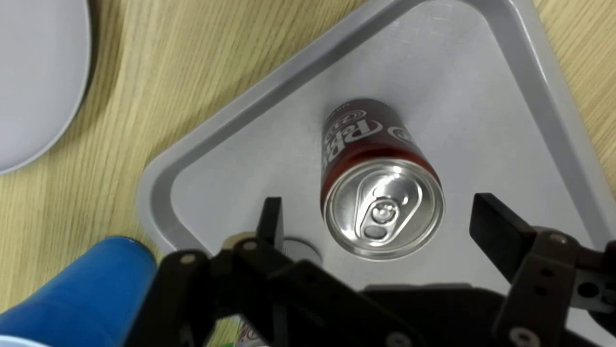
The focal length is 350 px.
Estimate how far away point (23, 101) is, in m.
0.251
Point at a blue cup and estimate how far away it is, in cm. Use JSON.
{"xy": [80, 311], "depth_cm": 22.1}
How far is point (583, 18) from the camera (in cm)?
22.0
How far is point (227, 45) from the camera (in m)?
0.235
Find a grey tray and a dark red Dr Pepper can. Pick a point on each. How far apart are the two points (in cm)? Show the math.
Grey tray: at (450, 58), depth ≈ 23.0 cm
Dark red Dr Pepper can: at (381, 191), depth ≈ 15.5 cm
Offset across the image ≈ 10.2 cm
Depth offset = 23.0 - 15.5 = 7.5 cm
Total distance = √(offset across the image² + depth offset²) = √(10.2² + 7.5²) = 12.7 cm
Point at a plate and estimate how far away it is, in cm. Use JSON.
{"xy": [45, 30], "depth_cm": 23.2}
